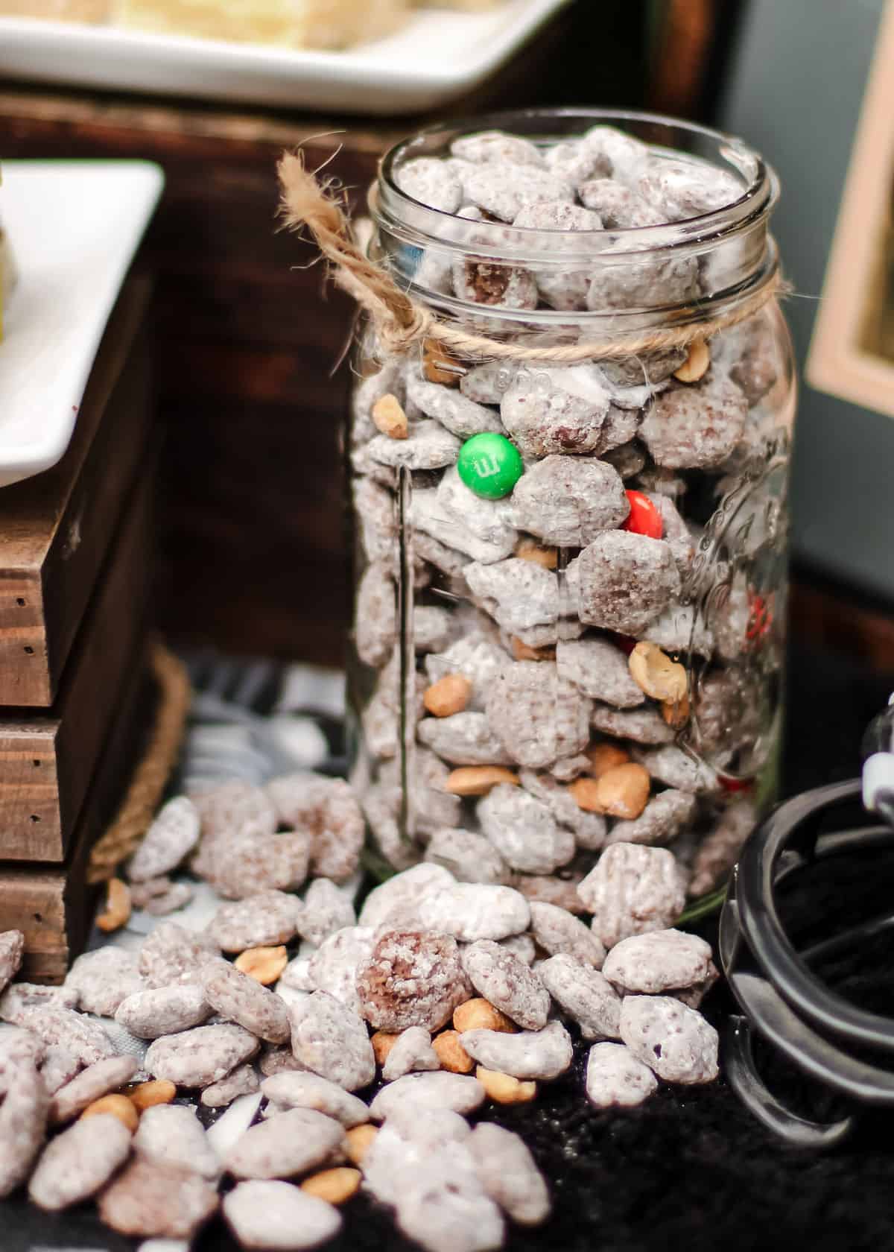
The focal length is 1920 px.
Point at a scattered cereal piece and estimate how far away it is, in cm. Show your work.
Position in the image: (156, 1200)
Edges: (97, 1200), (217, 1202)
Apparent span = √((217 − 97)² + (1202 − 1200)²) = 120 px
True span ≈ 2.3 cm
Depth = focal length × true span ÷ apparent span = 1920 × 2.3 ÷ 120 = 36.8 cm
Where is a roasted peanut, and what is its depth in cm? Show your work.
Position in the image: (478, 779)
Edges: (445, 782), (517, 775)
Apparent span = √((517 − 445)² + (782 − 775)²) = 72 px
True span ≈ 1.7 cm
Depth = focal length × true span ÷ apparent span = 1920 × 1.7 ÷ 72 = 45.3 cm
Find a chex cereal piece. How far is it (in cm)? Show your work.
Position in the image: (570, 500)
Edges: (512, 498), (627, 501)
Apparent span = √((627 − 512)² + (501 − 498)²) = 115 px
True span ≈ 2.4 cm
Depth = focal length × true span ÷ apparent span = 1920 × 2.4 ÷ 115 = 40.1 cm
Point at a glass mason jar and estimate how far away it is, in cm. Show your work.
Position in the image: (571, 504)
Edges: (553, 899), (590, 110)
Apparent span = √((590 − 553)² + (899 − 110)²) = 790 px
True span ≈ 17.4 cm
Depth = focal length × true span ÷ apparent span = 1920 × 17.4 ÷ 790 = 42.3 cm
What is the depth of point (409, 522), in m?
0.430
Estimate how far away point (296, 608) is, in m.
0.579
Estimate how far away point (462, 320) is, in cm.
41.2
